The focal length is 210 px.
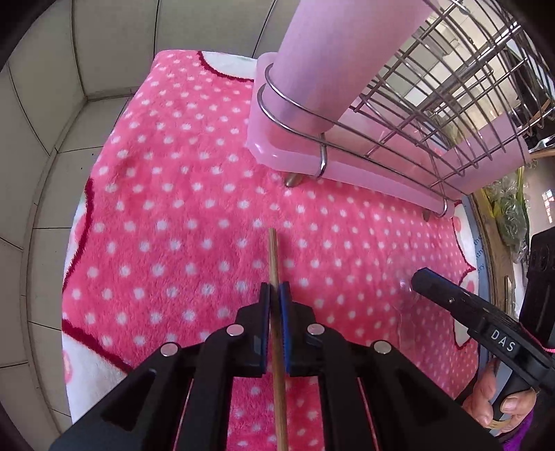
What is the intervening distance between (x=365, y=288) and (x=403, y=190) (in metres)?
0.096

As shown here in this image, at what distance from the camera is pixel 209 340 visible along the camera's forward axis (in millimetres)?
72

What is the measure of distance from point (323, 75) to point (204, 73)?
0.151m

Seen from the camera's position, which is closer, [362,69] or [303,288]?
[362,69]

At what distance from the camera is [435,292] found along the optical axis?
12.9cm

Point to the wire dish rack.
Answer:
[451,115]

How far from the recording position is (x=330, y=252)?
15.8cm

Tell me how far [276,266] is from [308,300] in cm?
3.5

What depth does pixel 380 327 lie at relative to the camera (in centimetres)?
15.3

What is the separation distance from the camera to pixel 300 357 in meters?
0.068

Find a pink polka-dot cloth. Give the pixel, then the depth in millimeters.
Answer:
(180, 215), 127 millimeters

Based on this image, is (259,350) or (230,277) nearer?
(259,350)

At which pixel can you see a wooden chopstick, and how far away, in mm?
[273,258], 133 mm

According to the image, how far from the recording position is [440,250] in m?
0.216

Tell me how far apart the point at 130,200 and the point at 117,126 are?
7.3 centimetres

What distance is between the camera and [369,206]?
7.43 inches

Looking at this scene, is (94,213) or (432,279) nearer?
(94,213)

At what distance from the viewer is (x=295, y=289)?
0.139 metres

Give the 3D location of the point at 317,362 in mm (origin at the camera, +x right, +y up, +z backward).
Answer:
(15, -46, -66)

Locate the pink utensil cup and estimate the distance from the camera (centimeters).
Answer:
[333, 59], 7.9 centimeters

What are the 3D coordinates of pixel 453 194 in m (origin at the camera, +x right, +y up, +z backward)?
(0.216, 0.049, -0.188)
